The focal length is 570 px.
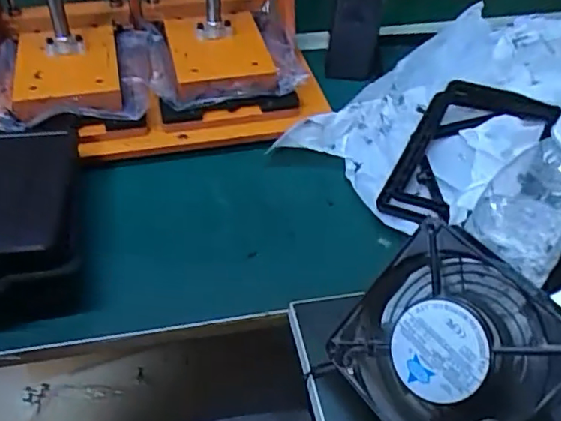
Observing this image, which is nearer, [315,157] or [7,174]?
[7,174]

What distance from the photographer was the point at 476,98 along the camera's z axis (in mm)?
587

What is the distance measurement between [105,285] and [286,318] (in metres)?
0.154

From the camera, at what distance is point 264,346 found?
1.204 metres

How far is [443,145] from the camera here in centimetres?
58.3

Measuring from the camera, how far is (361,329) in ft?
1.253

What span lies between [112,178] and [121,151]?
0.033 meters

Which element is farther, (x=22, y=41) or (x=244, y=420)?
(x=22, y=41)

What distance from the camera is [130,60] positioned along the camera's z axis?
2.026ft

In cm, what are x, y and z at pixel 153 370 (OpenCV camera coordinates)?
(-27.8, 34.9, 122.0)

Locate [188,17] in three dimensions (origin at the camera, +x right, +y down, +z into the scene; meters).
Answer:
(-0.107, -0.222, 0.663)

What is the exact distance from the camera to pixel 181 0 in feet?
2.265

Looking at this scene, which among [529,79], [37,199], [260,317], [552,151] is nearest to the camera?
[552,151]

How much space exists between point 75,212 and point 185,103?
157mm

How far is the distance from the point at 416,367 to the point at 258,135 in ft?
1.071

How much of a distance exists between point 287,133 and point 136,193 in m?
0.161

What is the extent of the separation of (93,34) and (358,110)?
0.988ft

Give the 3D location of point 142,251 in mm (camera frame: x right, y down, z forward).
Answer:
(-123, 36, 503)

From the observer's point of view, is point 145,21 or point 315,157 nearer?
point 315,157

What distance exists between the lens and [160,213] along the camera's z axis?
0.536 meters

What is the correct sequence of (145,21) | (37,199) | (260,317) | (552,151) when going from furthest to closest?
(145,21) > (37,199) > (260,317) > (552,151)

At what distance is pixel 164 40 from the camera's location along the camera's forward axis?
24.64 inches

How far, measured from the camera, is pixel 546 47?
56.7cm
